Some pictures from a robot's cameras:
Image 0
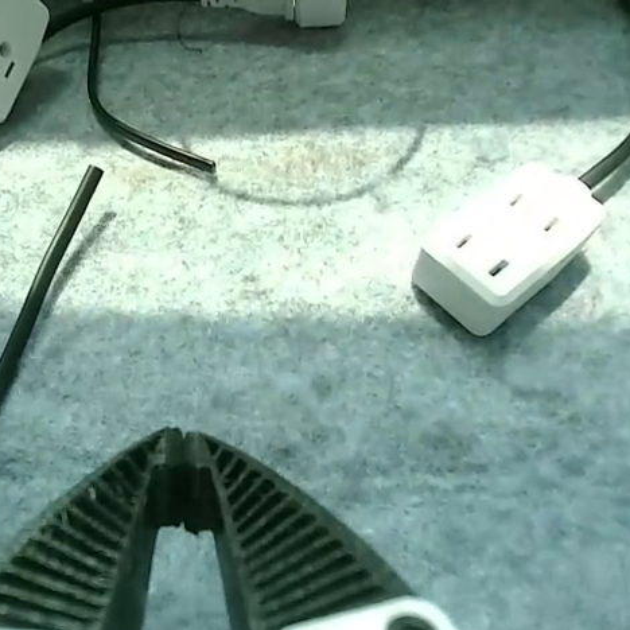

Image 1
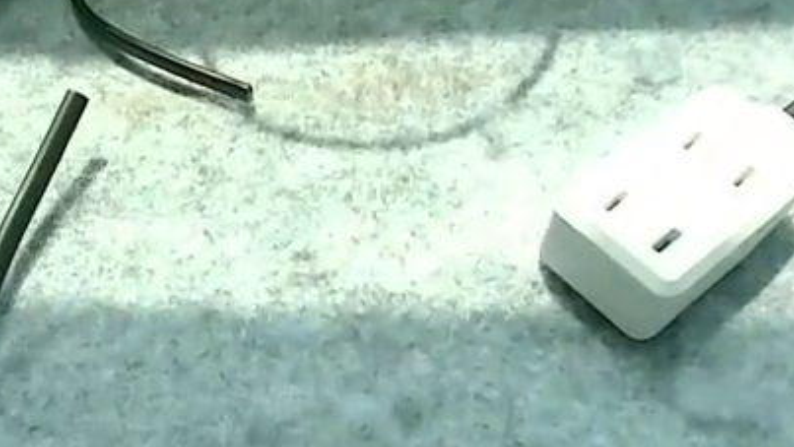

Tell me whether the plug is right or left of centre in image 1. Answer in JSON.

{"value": "right"}

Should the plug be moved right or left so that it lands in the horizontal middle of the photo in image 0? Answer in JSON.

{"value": "left"}

